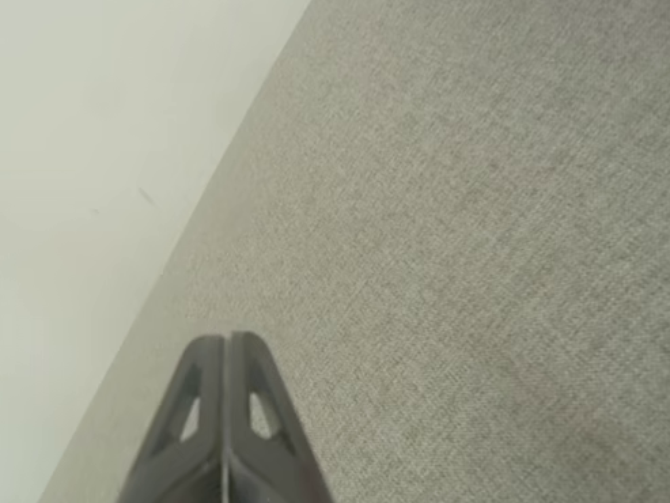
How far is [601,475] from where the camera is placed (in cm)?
15.7

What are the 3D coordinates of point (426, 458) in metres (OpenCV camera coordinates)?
(0.027, 0.062, 0.198)

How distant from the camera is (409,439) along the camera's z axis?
0.207m

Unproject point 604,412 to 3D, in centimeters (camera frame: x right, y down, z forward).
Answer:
(6.3, 3.8, 16.3)

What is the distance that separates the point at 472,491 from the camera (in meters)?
0.182

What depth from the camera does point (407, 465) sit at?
203 millimetres

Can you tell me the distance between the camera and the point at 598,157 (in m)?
0.200

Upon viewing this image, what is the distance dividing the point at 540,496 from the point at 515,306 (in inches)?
2.17

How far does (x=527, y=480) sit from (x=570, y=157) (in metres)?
0.093

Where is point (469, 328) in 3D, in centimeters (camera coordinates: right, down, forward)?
(4.0, 2.3, 20.8)

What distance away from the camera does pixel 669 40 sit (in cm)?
19.9

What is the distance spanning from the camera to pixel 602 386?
167mm

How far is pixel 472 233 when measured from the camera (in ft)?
0.728

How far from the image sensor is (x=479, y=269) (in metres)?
0.215
